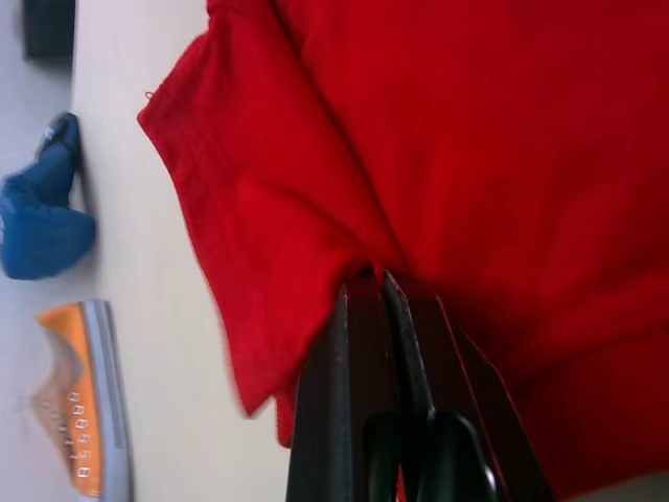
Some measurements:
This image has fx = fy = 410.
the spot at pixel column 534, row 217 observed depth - 8.0 centimetres
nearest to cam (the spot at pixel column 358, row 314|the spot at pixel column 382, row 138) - the spot at pixel column 358, row 314
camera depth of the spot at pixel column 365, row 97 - 11.3 centimetres
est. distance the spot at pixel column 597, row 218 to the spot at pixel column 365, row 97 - 6.6 centimetres
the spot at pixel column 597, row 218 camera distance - 7.3 centimetres
